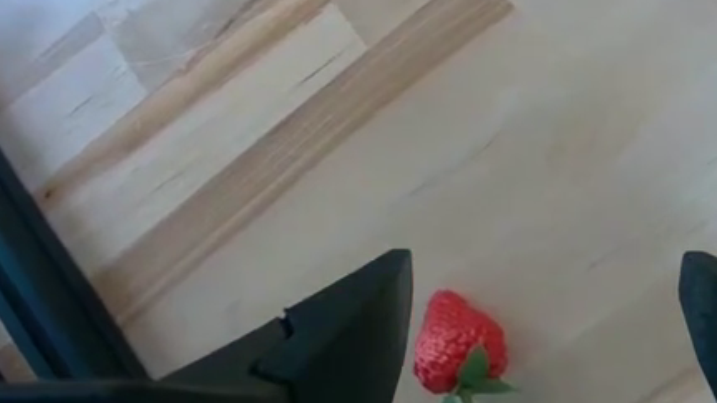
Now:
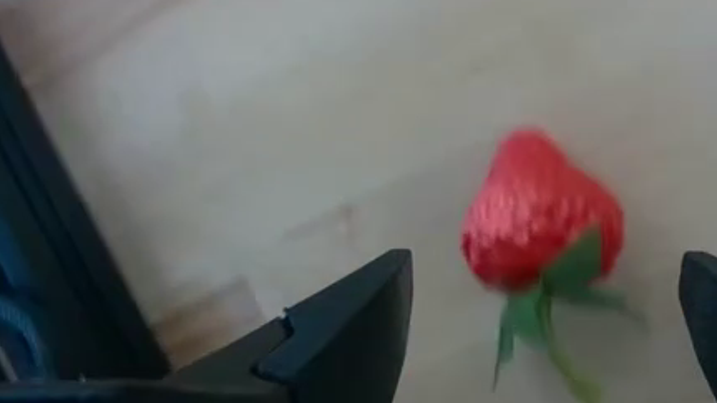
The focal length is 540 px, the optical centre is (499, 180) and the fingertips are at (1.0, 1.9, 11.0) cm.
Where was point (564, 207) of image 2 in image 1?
[463, 337]
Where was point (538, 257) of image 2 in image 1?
[453, 368]
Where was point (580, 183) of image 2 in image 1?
[473, 320]
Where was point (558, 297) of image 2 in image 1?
[474, 390]
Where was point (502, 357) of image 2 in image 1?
out of view
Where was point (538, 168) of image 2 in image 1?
[448, 315]
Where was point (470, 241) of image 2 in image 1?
[416, 365]
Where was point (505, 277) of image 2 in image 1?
[438, 384]
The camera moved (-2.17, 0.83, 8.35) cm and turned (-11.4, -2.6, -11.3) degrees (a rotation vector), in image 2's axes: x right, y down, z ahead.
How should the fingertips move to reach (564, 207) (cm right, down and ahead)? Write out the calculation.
In image 1: (463, 337)
Lens distortion: small
Corrected for the turn = (463, 337) rotated by (11.4, 2.6, 11.3) degrees = (470, 219)
Disparity in x = 470 - 564 = -94 px
Pixels from centre = 470 - 499 = -29 px
Depth = (focal length × move right - pixels from centre × move ahead) / disparity = (540 × (-2.17) - (-29) × 8.35) / (-94) = (-1171.8 - (-242.15)) / (-94) = -929.65 / (-94) = 9.9 cm
Right of the camera = (x - centre x) × depth / focal length = (564 - 499) × 9.9 / 540 = 1.2 cm
Down from the camera = (y - centre y) × depth / focal length = (207 - 180) × 9.9 / 540 = 0.5 cm
From the fingertips = (right, down, depth) - fingertips = (1.2, 0.5, 9.9) - (1.0, 1.9, 11.0) = (0.2, -1.4, -1.1) cm
Would closing now pinch that exact spot? maybe
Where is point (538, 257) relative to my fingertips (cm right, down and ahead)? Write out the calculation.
In image 1: (453, 368)
Lens distortion: small
Corrected for the turn = (453, 368) rotated by (11.4, 2.6, 11.3) degrees = (455, 245)
Disparity in x = 455 - 538 = -83 px
Pixels from centre = 455 - 499 = -44 px
Depth = (focal length × move right - pixels from centre × move ahead) / disparity = (540 × (-2.17) - (-44) × 8.35) / (-83) = (-1171.8 - (-367.4)) / (-83) = -804.4 / (-83) = 9.7 cm
Right of the camera = (x - centre x) × depth / focal length = (538 - 499) × 9.7 / 540 = 0.7 cm
Down from the camera = (y - centre y) × depth / focal length = (257 - 180) × 9.7 / 540 = 1.4 cm
From the fingertips = (right, down, depth) - fingertips = (0.7, 1.4, 9.7) - (1.0, 1.9, 11.0) = (-0.3, -0.5, -1.3) cm
Would closing now pinch that exact spot? yes
